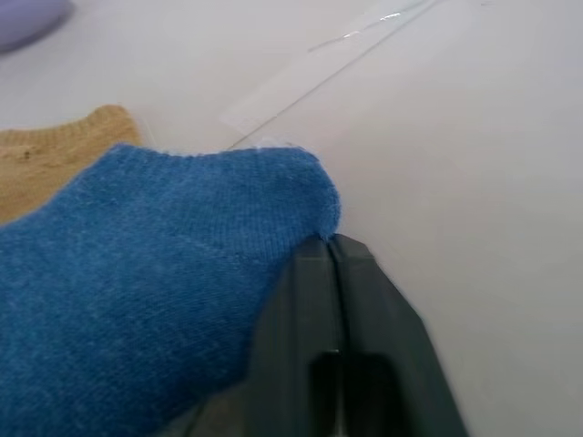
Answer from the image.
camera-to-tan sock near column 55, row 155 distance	16.2 cm
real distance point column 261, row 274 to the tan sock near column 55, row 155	13.1 cm
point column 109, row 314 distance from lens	8.2 cm
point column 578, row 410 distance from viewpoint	6.9 cm
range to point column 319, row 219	9.9 cm
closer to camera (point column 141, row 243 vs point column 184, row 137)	point column 141, row 243
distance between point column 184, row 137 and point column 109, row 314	8.2 cm
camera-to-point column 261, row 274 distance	9.0 cm
